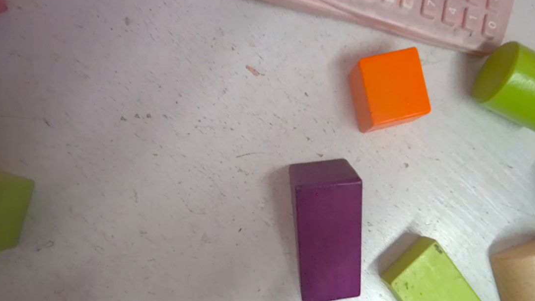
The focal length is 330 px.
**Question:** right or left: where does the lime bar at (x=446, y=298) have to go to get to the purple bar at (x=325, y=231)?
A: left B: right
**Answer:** A

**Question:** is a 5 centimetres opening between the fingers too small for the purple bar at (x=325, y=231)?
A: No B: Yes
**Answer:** A

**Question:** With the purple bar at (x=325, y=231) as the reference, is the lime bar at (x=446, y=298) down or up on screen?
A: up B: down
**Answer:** B

